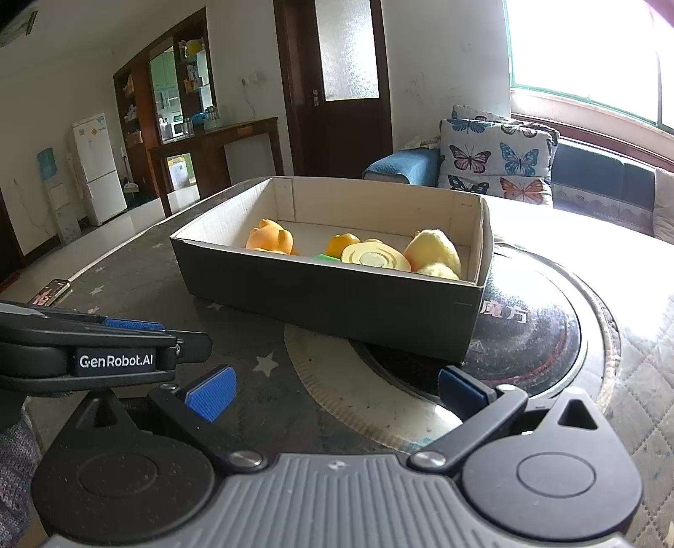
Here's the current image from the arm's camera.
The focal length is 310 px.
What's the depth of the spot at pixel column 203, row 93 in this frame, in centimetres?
258.9 centimetres
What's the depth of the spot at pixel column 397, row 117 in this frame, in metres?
1.796 metres
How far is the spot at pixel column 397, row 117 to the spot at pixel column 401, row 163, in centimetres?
79.2 centimetres
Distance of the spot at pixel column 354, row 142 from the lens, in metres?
2.234 metres
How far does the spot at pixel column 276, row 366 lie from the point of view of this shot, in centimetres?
23.0 centimetres
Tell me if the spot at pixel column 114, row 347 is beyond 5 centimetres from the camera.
yep
